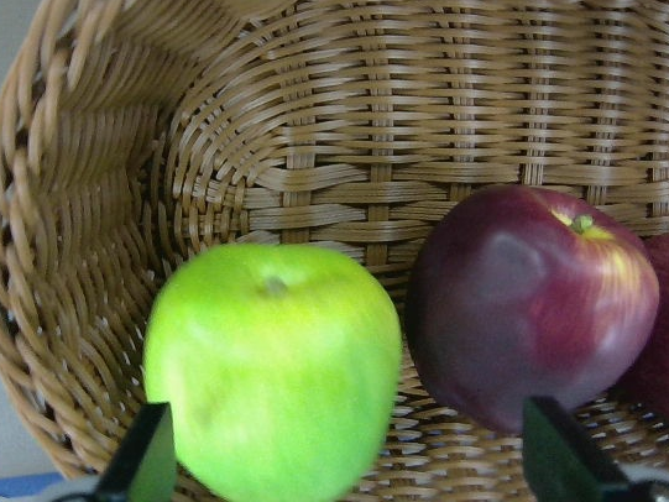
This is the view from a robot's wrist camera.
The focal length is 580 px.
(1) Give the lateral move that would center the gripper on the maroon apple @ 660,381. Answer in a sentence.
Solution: Laterally, the maroon apple @ 660,381 lies away from the gripper tips by 4.8 inches right.
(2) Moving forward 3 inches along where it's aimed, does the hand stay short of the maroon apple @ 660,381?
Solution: nope
